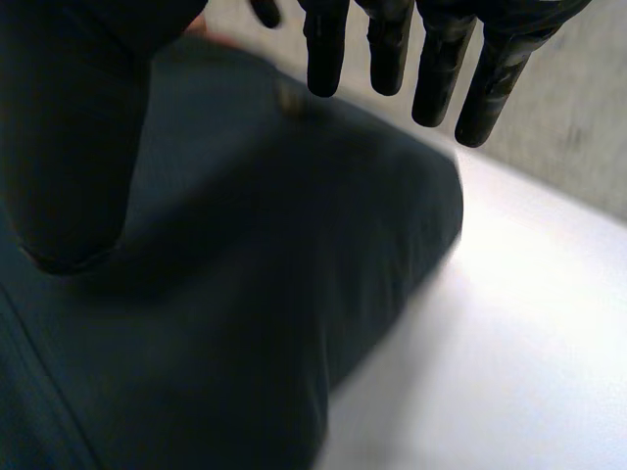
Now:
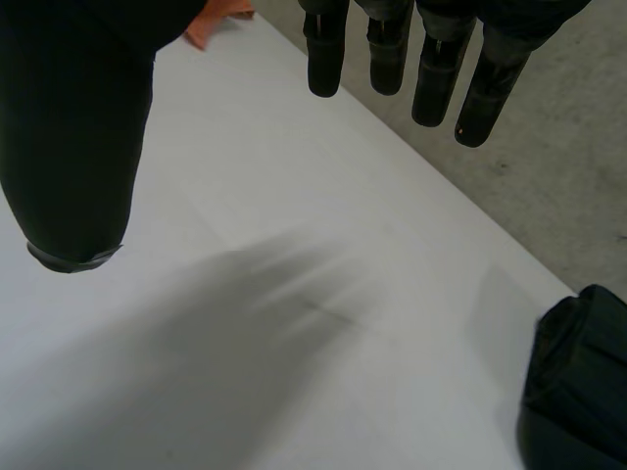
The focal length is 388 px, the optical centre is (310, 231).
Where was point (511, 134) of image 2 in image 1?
[579, 92]
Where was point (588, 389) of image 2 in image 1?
out of view
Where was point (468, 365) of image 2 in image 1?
out of view
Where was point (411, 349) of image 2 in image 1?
out of view
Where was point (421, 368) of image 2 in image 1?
out of view
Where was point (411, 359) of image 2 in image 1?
out of view
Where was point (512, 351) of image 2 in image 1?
out of view
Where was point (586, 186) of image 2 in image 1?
out of view
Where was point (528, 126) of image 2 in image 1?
[601, 75]
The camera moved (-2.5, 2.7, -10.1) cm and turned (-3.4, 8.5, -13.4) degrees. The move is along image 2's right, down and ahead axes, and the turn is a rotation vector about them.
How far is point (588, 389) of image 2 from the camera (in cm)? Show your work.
Same point in image 1: out of view, so can't triangulate
Estimated depth ≈ 27.5 cm
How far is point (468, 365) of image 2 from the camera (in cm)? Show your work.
Same point in image 1: out of view, so can't triangulate
Estimated depth ≈ 30.7 cm
